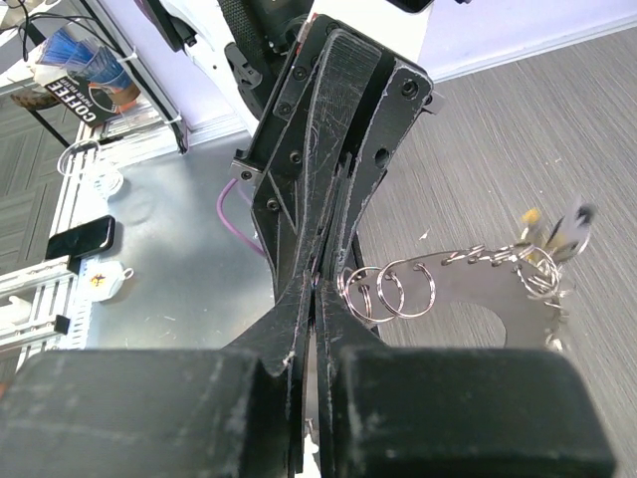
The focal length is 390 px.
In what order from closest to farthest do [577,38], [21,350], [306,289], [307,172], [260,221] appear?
1. [306,289]
2. [307,172]
3. [260,221]
4. [21,350]
5. [577,38]

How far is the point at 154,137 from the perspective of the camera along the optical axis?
85.7 centimetres

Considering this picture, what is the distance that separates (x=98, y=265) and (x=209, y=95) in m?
0.387

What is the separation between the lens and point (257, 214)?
20.6 centimetres

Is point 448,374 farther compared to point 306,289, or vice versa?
point 306,289

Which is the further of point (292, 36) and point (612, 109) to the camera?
point (612, 109)

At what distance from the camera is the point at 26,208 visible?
83.01 inches

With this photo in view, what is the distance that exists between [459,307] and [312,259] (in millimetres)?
427

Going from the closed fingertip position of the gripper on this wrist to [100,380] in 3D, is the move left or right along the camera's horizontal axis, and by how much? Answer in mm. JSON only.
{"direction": "left", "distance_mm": 16}

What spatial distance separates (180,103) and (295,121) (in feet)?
2.255

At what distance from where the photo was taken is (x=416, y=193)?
0.635 metres

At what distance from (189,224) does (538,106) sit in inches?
25.57

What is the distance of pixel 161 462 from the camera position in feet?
0.096

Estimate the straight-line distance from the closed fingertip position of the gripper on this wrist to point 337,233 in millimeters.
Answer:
28

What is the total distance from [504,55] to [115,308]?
2.792 ft

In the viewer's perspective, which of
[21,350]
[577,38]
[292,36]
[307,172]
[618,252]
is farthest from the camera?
[577,38]

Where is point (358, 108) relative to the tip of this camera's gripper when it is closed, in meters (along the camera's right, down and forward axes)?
(0.020, -0.077, 0.026)

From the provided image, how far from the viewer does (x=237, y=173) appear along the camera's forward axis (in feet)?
0.697

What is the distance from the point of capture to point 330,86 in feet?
0.538

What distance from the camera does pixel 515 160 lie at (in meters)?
0.622

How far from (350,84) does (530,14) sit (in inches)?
30.63

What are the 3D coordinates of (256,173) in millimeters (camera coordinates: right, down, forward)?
(-35, -35, 213)

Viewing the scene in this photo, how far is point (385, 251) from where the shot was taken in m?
0.597

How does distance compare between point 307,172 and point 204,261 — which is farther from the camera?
point 204,261

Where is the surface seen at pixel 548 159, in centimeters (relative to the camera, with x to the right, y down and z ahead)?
(36.1, -12.4, 60.9)

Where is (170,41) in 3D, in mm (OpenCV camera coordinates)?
(-186, -245, 481)

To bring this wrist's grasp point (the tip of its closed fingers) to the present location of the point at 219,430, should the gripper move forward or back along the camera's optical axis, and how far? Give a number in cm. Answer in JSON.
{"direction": "back", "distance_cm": 11.1}
